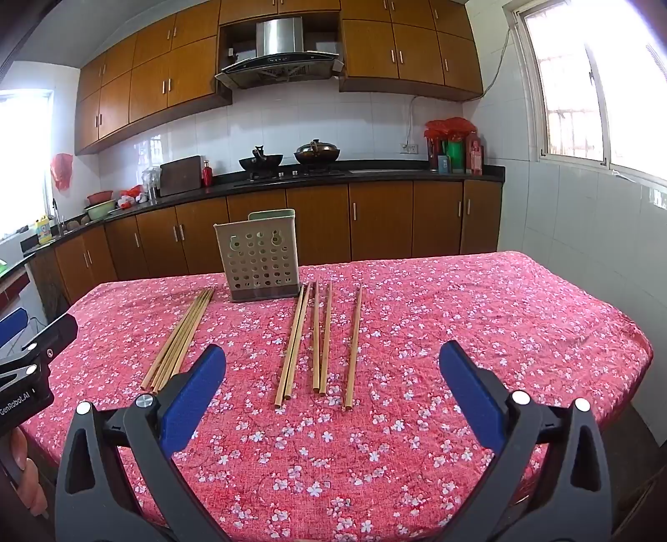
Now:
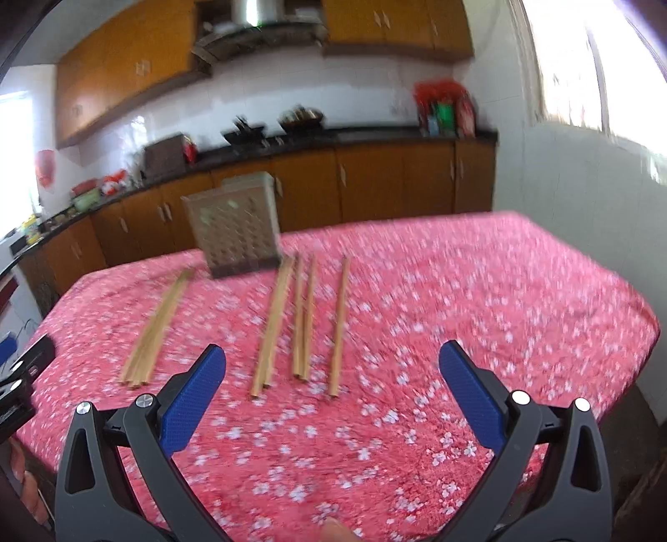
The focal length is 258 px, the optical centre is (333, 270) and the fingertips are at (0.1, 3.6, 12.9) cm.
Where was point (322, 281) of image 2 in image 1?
[337, 310]
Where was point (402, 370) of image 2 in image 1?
[408, 388]
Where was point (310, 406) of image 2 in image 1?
[327, 415]
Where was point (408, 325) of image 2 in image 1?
[414, 351]
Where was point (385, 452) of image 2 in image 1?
[393, 455]
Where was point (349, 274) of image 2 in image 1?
[361, 304]
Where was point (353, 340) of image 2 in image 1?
[365, 362]
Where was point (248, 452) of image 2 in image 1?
[269, 454]
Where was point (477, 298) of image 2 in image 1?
[477, 328]
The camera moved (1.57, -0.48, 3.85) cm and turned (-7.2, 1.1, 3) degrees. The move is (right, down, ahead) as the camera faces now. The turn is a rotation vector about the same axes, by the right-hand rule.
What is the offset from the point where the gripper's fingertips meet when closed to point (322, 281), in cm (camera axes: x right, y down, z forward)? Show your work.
In image 1: (337, 310)
Lens distortion: small
Corrected for the turn = (337, 310) rotated by (7.2, -1.1, -3) degrees = (333, 277)
Parallax in x = 333 - 322 = 11 px
Pixels from centre = 333 - 333 = 0 px
Depth = (focal length × move right - pixels from centre × move ahead) / parallax = (258 × 1.57 - 0 × 3.85) / 11 = (405.06 - 0) / 11 = 405.06 / 11 = 36.8 cm
Right of the camera = (x - centre x) × depth / focal length = (322 - 333) × 36.8 / 258 = -1.6 cm
Down from the camera = (y - centre y) × depth / focal length = (281 - 270) × 36.8 / 258 = 1.6 cm
Offset = (right, down, depth) - fingertips = (-1.6, 1.6, 36.8) - (0.1, 3.6, 12.9) = (-1.7, -2.0, 23.9) cm
Is that point where the fingertips would close? no
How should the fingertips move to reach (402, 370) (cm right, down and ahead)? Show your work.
In image 1: (408, 388)
Lens distortion: too large to triangulate
Depth ≈ 22.2 cm
Right of the camera ≈ 6.4 cm
Down from the camera ≈ 9.3 cm
Offset = (right, down, depth) - fingertips = (6.4, 9.3, 22.2) - (0.1, 3.6, 12.9) = (6.3, 5.7, 9.3) cm
Is that point where the fingertips would close? no
